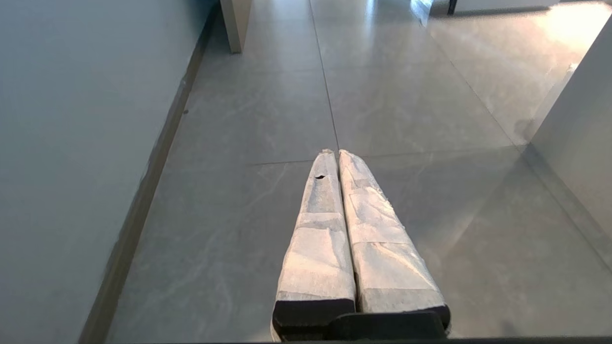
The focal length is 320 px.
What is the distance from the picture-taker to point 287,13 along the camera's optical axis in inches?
78.81

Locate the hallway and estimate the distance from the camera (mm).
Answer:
[268,119], 1244 mm

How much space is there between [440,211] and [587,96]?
0.501 m

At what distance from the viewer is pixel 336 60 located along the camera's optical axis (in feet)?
5.118

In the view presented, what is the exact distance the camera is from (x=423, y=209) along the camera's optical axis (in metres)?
0.916

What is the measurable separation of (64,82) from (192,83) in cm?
83.8

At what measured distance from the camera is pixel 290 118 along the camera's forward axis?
1.240 meters

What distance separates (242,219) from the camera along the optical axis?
913 mm

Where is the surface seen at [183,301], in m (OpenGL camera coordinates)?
(-0.290, -0.305, -0.751)

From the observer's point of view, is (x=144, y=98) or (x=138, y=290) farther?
(x=144, y=98)

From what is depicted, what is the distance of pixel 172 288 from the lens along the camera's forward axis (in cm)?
76.9

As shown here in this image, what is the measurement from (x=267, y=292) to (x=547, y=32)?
6.407ft

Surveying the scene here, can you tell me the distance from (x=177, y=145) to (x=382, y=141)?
729 millimetres

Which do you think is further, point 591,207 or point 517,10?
point 517,10

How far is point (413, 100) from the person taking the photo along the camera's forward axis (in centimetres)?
129.7

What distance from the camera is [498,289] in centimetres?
74.6

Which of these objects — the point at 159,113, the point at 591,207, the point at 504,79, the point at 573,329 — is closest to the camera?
the point at 573,329

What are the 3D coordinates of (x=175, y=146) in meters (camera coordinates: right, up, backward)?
(-0.464, 0.091, -1.142)
